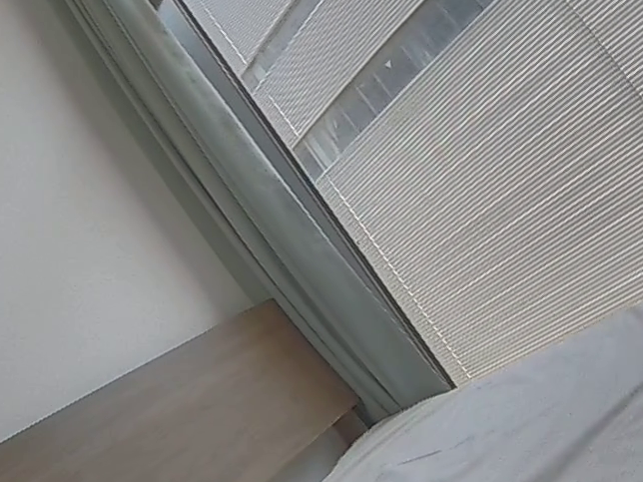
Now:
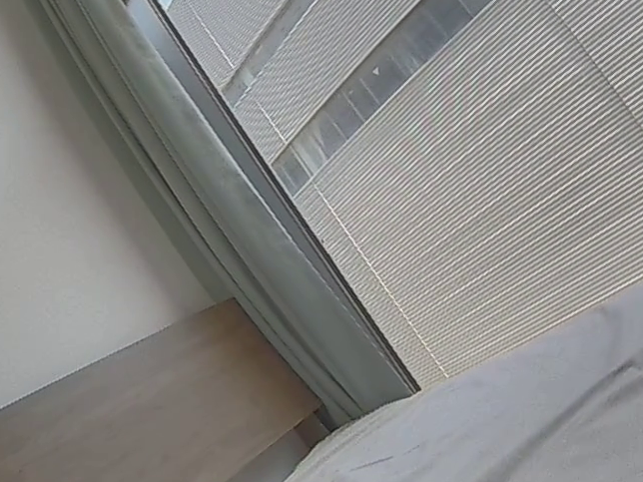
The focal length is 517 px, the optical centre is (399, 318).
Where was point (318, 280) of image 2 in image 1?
[357, 282]
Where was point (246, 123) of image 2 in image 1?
[270, 122]
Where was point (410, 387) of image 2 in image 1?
[445, 382]
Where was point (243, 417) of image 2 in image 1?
[285, 414]
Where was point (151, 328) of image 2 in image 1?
[195, 330]
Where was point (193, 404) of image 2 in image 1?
[239, 403]
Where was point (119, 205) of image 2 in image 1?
[157, 209]
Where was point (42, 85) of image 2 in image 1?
[76, 92]
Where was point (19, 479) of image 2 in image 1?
[77, 480]
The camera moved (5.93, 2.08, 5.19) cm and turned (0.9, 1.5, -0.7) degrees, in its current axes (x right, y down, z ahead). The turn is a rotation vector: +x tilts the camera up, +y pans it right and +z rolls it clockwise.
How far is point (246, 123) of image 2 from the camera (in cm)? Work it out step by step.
Same point in image 1: (270, 122)
Lens distortion: too large to triangulate
Estimated depth ≈ 137.9 cm
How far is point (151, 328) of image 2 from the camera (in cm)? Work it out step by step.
Same point in image 1: (195, 330)
Lens distortion: too large to triangulate
Estimated depth ≈ 127.1 cm
